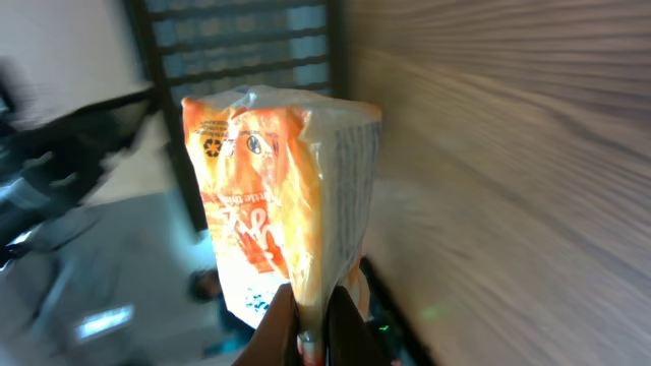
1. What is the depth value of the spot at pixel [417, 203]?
The depth is 38.3 centimetres.
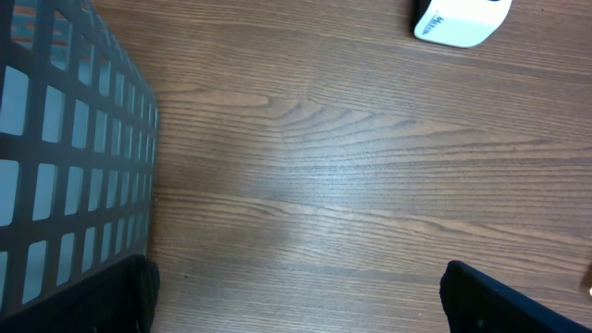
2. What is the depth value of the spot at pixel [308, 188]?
The depth is 36.2 centimetres.
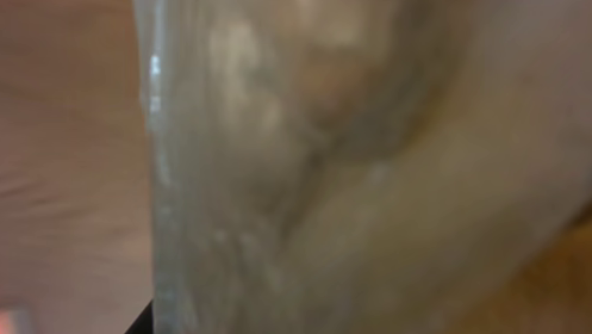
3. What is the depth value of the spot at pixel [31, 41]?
The depth is 40.5 centimetres.
